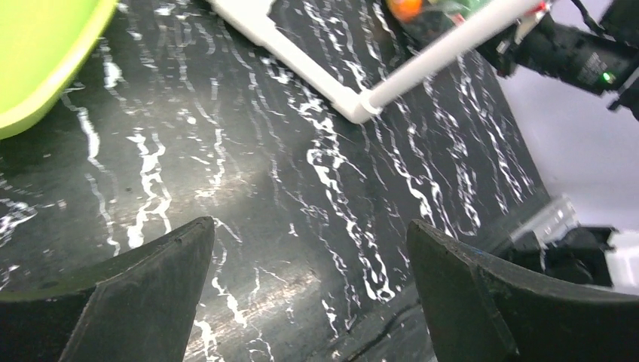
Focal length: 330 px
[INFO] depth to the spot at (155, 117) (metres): 0.330
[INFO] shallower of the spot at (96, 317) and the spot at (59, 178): spot at (96, 317)
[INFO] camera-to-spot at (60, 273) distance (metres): 0.263
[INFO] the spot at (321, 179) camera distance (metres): 0.412
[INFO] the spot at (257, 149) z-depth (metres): 0.378
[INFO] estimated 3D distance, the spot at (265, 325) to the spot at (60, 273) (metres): 0.188
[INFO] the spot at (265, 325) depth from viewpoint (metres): 0.335
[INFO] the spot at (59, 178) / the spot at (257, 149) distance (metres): 0.188
